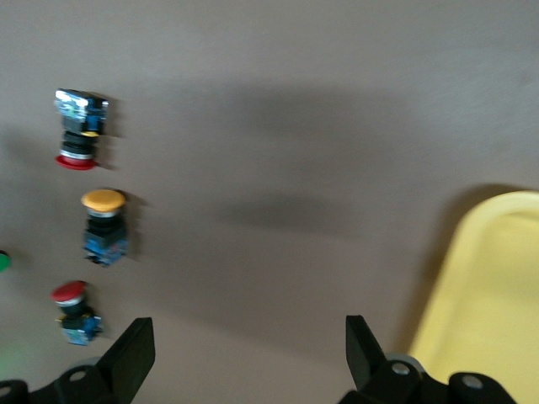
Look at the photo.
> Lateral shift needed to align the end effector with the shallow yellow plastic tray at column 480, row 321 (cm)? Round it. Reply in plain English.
19 cm to the right, approximately.
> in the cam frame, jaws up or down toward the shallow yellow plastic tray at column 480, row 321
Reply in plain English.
Go down.
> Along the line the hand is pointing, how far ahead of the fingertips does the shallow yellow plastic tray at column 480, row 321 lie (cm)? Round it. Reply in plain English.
That'd be 10 cm.
